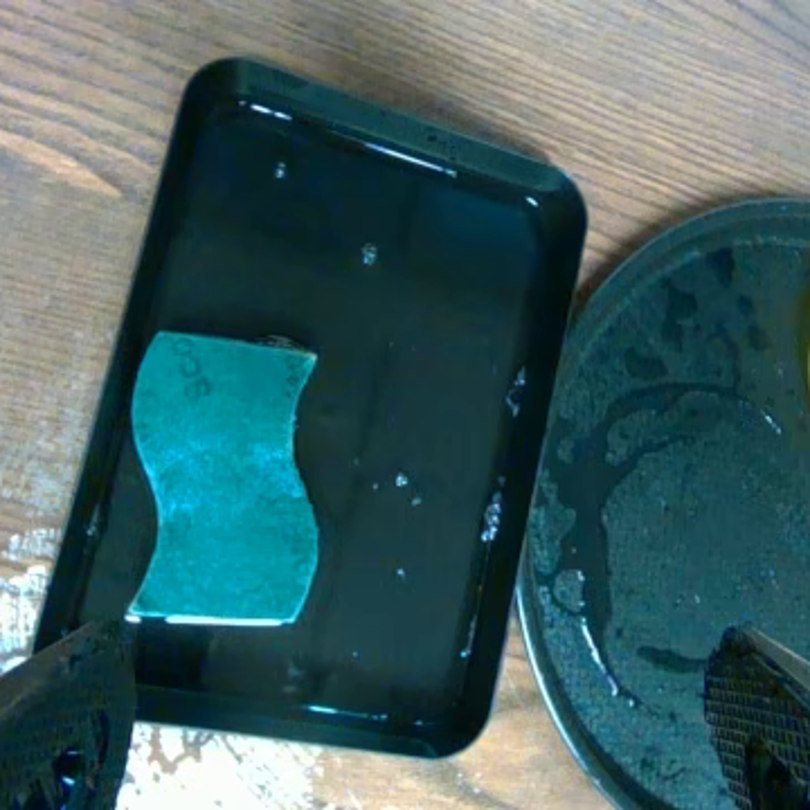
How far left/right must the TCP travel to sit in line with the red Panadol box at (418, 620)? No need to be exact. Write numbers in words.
red Panadol box not found
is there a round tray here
yep
